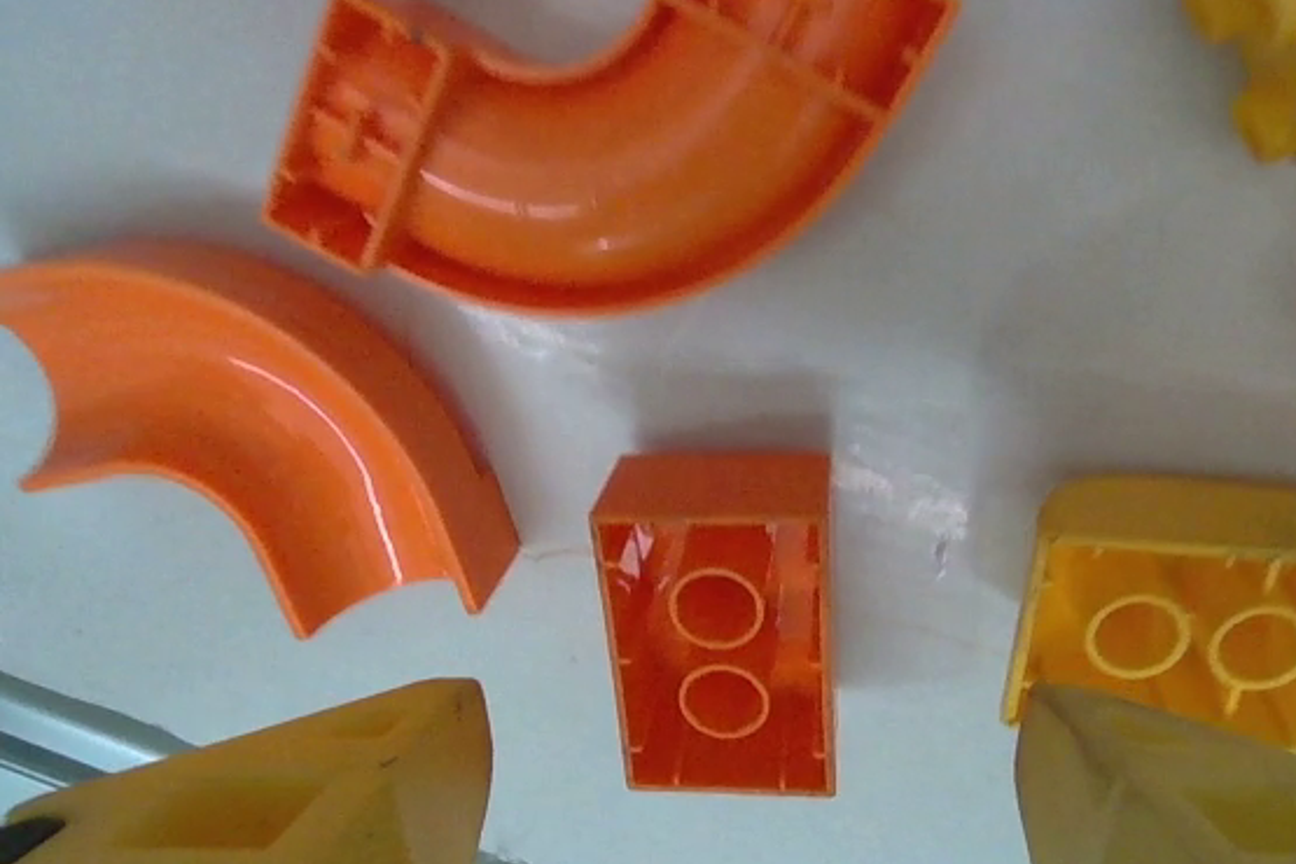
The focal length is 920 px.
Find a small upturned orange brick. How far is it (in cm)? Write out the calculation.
Pixel: (711, 624)
Edge pixels: (710, 454), (717, 790)
Size in the image = sqrt((717 - 710)^2 + (790 - 454)^2) = 336 px
Physical size ≈ 5.1 cm
Distance from the camera = focal length * physical size / size in the image = 920 * 5.1 / 336 = 14.0 cm
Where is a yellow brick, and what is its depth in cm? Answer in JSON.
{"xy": [1264, 624], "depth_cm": 12.0}
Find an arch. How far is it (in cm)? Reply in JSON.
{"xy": [255, 423], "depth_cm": 13.4}
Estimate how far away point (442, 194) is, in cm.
11.7
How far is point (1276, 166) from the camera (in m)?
0.117
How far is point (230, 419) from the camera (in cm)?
13.4
